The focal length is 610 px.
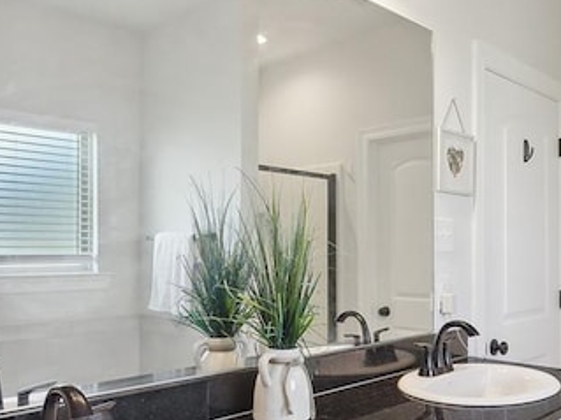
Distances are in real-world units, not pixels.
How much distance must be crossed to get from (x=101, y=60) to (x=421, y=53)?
44.8 inches

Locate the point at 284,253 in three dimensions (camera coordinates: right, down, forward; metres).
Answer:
(0.01, 0.11, 1.44)

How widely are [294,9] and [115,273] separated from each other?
0.88 m

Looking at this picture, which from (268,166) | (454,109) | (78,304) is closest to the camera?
(78,304)

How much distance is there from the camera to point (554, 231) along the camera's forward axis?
2.68 metres

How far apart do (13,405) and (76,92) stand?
0.60 meters

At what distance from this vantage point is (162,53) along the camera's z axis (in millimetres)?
1406

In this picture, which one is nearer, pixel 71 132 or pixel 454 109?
pixel 71 132

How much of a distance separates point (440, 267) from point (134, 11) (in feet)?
4.11

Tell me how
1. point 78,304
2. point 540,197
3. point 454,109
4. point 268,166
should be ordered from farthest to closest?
point 540,197 → point 454,109 → point 268,166 → point 78,304

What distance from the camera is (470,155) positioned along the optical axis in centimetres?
220

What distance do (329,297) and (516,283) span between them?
109cm

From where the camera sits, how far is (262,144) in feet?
5.23

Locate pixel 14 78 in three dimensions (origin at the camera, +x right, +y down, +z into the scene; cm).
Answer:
(-47, -23, 119)

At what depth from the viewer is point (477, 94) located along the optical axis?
226 centimetres

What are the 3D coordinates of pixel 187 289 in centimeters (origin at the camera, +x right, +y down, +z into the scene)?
(-21, 18, 140)

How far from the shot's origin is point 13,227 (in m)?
1.17

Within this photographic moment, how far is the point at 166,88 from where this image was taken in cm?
140

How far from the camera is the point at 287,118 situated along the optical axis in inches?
65.3

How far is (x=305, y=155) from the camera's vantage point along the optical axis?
1.71 metres

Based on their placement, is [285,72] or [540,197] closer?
[285,72]

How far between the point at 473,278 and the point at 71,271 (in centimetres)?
148

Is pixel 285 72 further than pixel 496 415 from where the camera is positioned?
Yes
